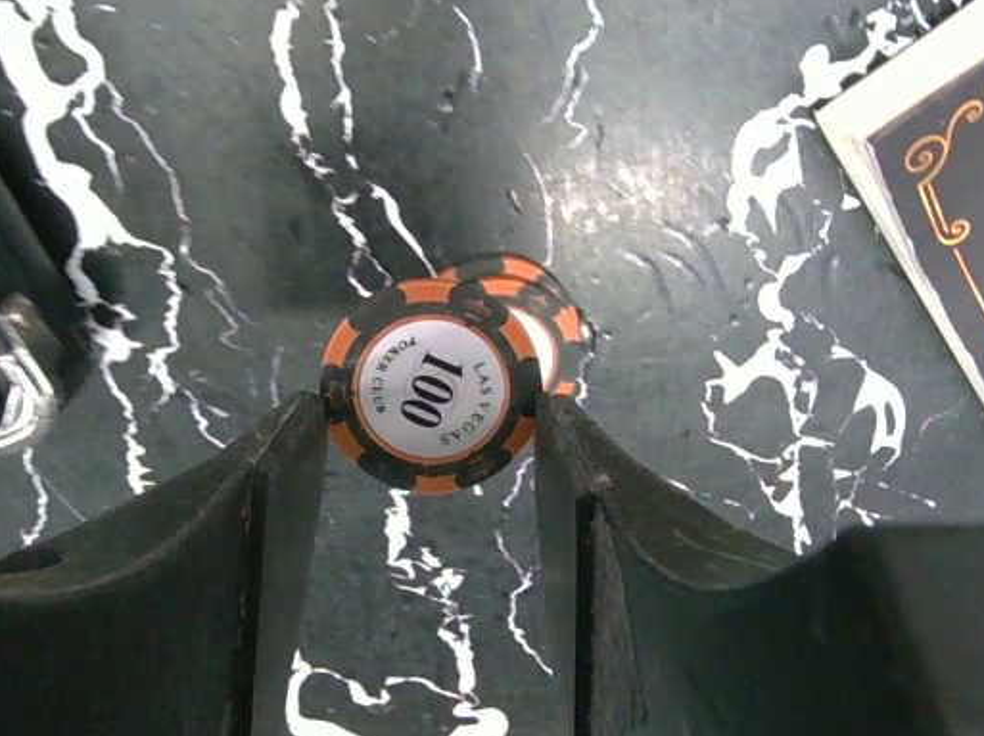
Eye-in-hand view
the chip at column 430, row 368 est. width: 3.8cm
